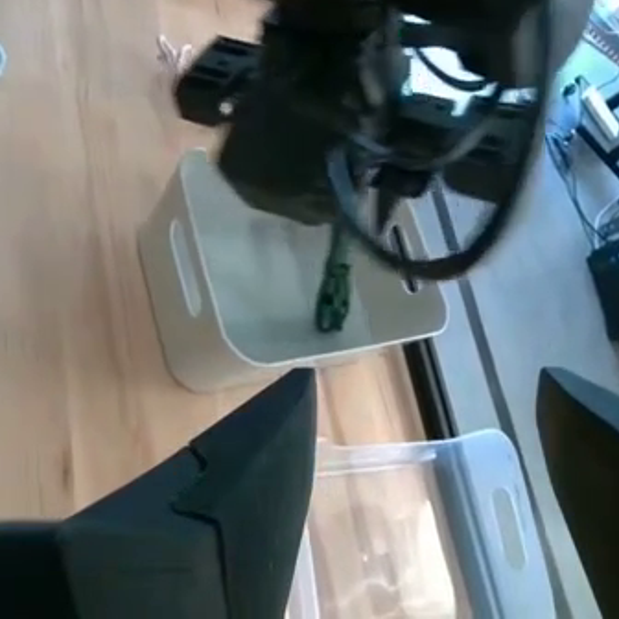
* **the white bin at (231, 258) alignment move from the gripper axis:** Left 5 inches, down 3 inches.
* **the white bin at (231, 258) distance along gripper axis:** 13 inches.
